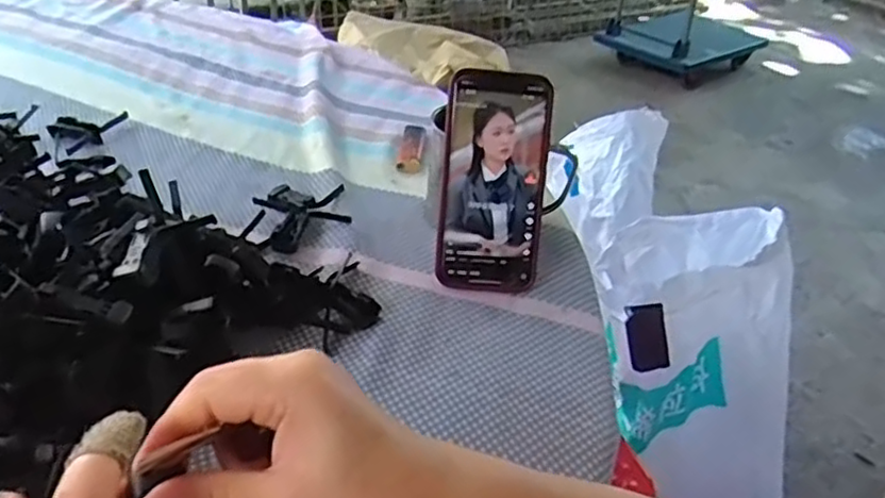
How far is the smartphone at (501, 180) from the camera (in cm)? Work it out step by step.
Edges: (494, 69), (475, 289)
True size parallel to the image plane ≈ 16.2 cm
Size in the image = sqrt((494 - 475)^2 + (289 - 69)^2) = 221 px
Focal length ≈ 710 px
Distance from the camera = focal length * true size / size in the image = 710 * 16.2 / 221 = 52.0 cm
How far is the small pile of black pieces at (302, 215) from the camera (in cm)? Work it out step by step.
Edges: (253, 197), (338, 196)
True size parallel to the image plane ≈ 6.8 cm
Size in the image = sqrt((338 - 253)^2 + (197 - 196)^2) = 85 px
Distance from the camera = focal length * true size / size in the image = 710 * 6.8 / 85 = 56.8 cm
